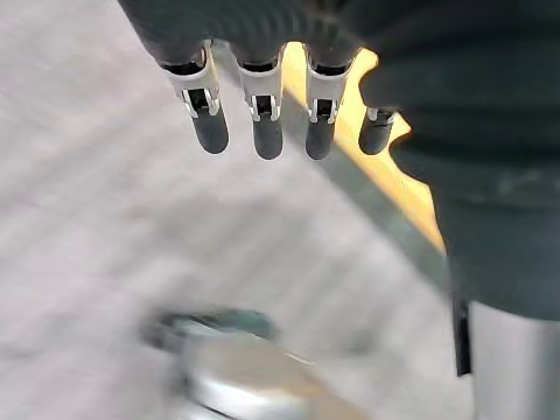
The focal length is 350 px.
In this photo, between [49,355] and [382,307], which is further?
[382,307]

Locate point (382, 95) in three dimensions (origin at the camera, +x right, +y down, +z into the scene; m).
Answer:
(0.020, -0.022, 0.067)

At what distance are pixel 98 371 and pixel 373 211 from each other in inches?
18.72

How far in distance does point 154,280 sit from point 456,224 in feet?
1.671

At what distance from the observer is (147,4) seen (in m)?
0.078

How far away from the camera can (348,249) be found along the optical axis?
1.944 feet

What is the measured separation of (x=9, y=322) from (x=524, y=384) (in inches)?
22.53

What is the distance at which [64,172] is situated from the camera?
20.92 inches

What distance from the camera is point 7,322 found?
1.544 feet

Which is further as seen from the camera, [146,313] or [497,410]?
[146,313]

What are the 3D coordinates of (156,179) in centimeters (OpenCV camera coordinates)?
(-18.7, -4.7, 55.5)

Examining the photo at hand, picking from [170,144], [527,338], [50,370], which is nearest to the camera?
[527,338]

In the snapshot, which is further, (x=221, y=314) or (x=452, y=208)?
(x=221, y=314)

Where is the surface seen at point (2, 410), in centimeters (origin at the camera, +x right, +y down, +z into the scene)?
(-33.3, 24.2, 44.6)

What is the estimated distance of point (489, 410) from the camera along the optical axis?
0.072 metres

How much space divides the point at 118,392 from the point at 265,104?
1.529 feet

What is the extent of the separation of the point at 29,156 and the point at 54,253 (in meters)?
0.147

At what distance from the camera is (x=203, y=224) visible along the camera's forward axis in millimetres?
551

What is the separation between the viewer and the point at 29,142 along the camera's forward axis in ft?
1.755

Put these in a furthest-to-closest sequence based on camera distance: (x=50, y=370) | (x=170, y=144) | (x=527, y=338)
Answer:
(x=170, y=144) > (x=50, y=370) > (x=527, y=338)

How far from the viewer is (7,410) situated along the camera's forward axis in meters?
0.447

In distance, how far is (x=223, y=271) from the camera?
0.540 m

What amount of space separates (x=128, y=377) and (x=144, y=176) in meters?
0.280
